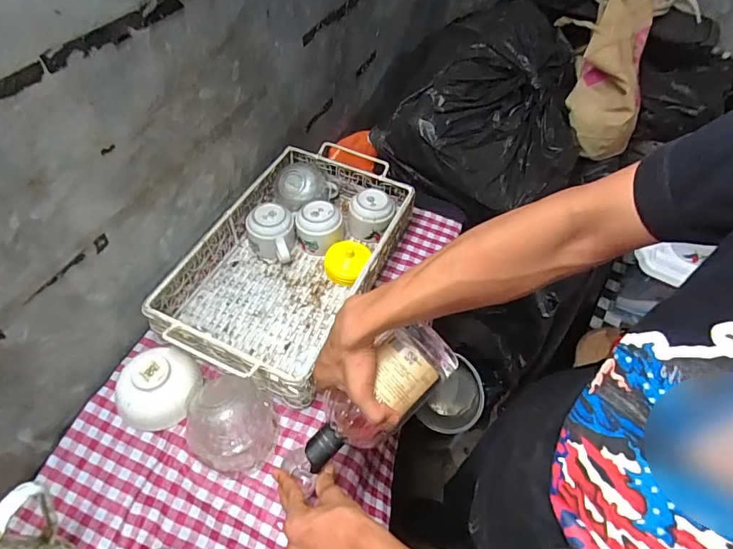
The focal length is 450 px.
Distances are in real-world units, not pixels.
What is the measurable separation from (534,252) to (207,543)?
0.50 m

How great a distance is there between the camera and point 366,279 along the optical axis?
673 millimetres

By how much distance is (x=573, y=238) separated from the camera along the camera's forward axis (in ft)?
1.20

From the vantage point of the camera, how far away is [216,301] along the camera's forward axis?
695mm

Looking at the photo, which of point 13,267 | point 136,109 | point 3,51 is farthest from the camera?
point 136,109

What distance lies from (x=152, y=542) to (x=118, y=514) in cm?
5.6

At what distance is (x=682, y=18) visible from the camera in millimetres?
1147

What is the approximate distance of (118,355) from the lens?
0.62 m

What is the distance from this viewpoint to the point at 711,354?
1.016 ft

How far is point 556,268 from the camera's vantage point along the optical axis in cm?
38.5

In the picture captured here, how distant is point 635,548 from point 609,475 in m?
0.05

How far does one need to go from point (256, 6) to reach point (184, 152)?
22.5cm

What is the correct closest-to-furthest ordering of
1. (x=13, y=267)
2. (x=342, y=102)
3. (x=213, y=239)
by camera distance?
1. (x=13, y=267)
2. (x=213, y=239)
3. (x=342, y=102)

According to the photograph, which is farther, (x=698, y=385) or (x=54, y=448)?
(x=54, y=448)

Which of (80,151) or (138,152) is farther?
(138,152)

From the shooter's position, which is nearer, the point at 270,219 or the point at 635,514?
the point at 635,514

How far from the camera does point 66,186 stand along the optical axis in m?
0.45

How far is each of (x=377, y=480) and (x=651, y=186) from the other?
1.666 feet

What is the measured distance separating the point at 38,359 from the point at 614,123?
103.6 cm

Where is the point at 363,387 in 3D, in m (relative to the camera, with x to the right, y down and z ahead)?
(-0.004, 0.116, 0.465)

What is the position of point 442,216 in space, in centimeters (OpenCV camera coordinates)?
(14.2, -11.0, 84.9)

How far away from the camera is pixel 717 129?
29.2 cm

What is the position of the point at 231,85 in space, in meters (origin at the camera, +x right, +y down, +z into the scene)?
(-0.194, -0.271, 0.627)
